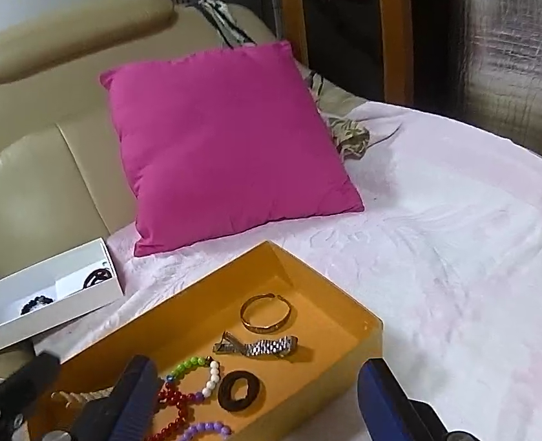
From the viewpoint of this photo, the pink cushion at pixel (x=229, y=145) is 62.8 cm away.
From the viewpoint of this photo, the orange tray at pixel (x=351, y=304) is 39.3 cm away.
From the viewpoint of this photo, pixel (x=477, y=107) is 102.2 cm away.
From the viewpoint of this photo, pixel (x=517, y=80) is 89.3 cm away.
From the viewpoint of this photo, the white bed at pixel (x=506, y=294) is 45.1 cm away.
